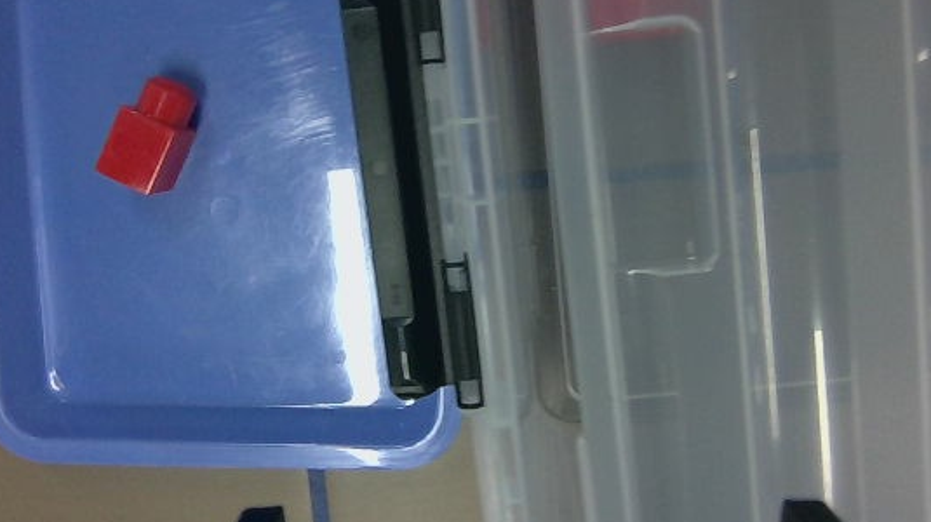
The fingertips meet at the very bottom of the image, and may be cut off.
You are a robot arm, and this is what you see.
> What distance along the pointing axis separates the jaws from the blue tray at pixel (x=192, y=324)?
Roughly 29.6 centimetres.
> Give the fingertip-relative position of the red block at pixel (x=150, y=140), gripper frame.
Left 17.6 centimetres, up 7.5 centimetres and forward 26.2 centimetres.
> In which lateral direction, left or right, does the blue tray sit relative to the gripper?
Left.
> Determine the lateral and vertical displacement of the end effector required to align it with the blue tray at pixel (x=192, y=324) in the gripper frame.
Left 17.0 centimetres and down 2.9 centimetres.
